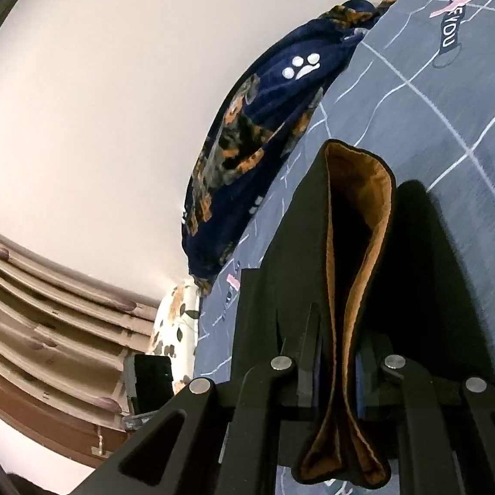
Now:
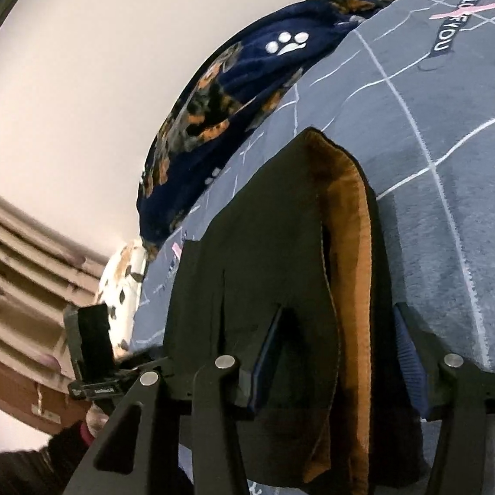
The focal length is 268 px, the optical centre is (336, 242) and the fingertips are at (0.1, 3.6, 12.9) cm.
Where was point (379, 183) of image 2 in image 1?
[426, 176]
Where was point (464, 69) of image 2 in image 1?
[475, 58]
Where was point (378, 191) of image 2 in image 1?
[427, 183]
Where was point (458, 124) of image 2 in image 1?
[483, 109]
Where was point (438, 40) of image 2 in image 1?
[444, 36]
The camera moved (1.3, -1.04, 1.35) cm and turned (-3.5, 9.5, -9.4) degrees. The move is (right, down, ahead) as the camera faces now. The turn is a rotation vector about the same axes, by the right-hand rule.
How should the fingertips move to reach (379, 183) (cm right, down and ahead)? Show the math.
Match in image 1: (426, 176)
Lens distortion: too large to triangulate
Depth by eye ≈ 16.9 cm
Right of the camera = (x − centre x) × depth ÷ focal length = (379 − 336) × 16.9 ÷ 268 = 2.7 cm
Down from the camera = (y − centre y) × depth ÷ focal length = (183 − 242) × 16.9 ÷ 268 = -3.7 cm
Offset = (right, down, depth) − fingertips = (2.7, -3.7, 16.9) − (0.1, 3.6, 12.9) = (2.6, -7.3, 4.0) cm
If I closed now, would that point be between the fingertips? no
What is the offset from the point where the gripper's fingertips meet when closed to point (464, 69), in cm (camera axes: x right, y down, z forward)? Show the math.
Match in image 1: (475, 58)
Lens distortion: too large to triangulate
Depth by eye ≈ 15.2 cm
Right of the camera ≈ 9.6 cm
Down from the camera ≈ -12.9 cm
Offset = (right, down, depth) − fingertips = (9.6, -12.9, 15.2) − (0.1, 3.6, 12.9) = (9.5, -16.5, 2.3) cm
If I closed now, would that point be between the fingertips? no
